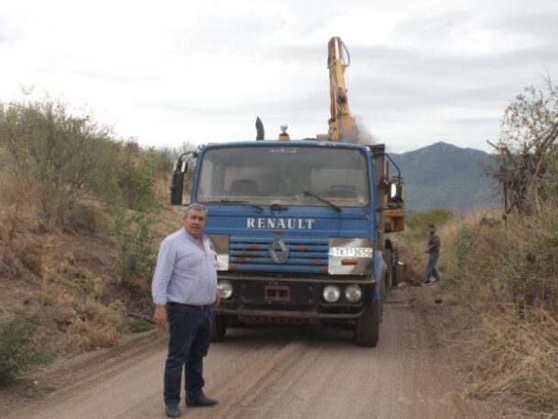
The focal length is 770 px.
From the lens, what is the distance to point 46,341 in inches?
358

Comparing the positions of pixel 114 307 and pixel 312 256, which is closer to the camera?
pixel 312 256

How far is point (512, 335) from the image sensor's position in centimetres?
851

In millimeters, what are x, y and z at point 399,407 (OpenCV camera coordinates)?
(1072, 1757, 6895)

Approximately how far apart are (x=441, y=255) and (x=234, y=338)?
13.6 metres

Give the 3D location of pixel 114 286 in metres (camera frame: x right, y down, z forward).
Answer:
(-2.71, 1.26, 12.65)

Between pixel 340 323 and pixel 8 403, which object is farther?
pixel 340 323

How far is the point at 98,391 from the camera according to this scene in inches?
289

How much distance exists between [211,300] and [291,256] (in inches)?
117

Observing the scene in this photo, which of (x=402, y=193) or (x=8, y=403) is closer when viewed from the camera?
(x=8, y=403)

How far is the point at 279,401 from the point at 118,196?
364 inches

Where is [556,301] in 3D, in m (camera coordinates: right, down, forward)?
(3.19, 1.06, 8.97)

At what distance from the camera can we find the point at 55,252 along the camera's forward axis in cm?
1249

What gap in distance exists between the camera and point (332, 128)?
16669 mm

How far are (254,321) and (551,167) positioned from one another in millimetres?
4986

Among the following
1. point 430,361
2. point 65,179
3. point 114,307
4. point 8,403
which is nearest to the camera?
point 8,403

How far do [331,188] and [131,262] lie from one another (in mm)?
4374

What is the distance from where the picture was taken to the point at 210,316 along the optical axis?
6.85 metres

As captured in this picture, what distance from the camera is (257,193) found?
10028 mm

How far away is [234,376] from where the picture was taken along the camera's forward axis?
811cm

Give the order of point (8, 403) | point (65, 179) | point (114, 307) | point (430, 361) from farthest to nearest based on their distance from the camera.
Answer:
point (65, 179), point (114, 307), point (430, 361), point (8, 403)

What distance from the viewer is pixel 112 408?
6.69m

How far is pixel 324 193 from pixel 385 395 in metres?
3.26
